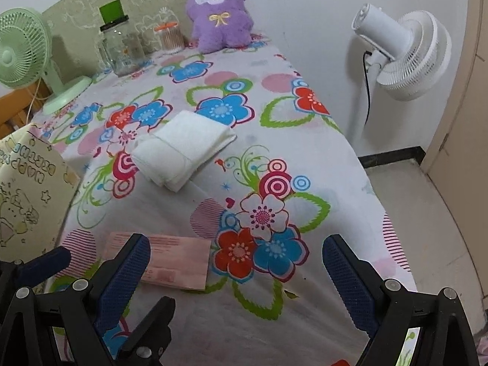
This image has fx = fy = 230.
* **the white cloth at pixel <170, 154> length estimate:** 87 millimeters.
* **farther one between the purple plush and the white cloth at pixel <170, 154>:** The purple plush.
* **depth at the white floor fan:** 383 millimeters.
